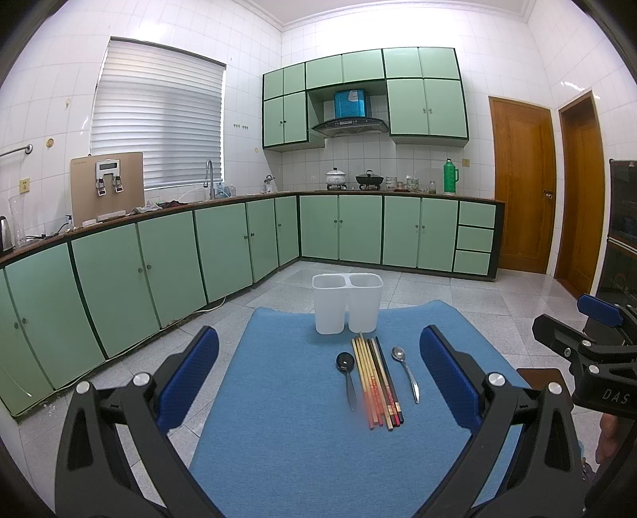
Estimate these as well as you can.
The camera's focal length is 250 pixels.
Of the silver spoon @ (398, 354) and the blue-covered tabletop @ (286, 418), the one sitting further away is the silver spoon.
The picture puts the spot at (374, 121) at a depth of 209 cm.
The Euclidean distance from the white two-compartment holder @ (346, 302) to the silver spoon @ (398, 354) measures 16 cm.
A string stretched from the black spoon @ (346, 373) to the spot at (309, 232) would measure 235 cm.
The white two-compartment holder @ (346, 302) sits 52 cm from the camera.
From the camera's viewpoint, the closer of the black spoon @ (346, 373) and the spot at (222, 166) is the black spoon @ (346, 373).
